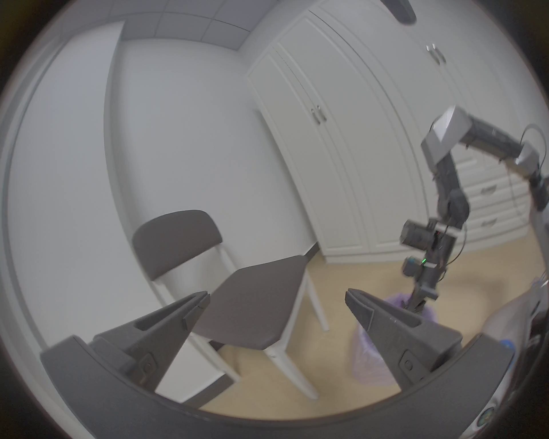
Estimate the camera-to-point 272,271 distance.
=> 530 millimeters.
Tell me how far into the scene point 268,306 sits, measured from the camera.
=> 342 millimeters.
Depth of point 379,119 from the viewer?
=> 572 millimeters.
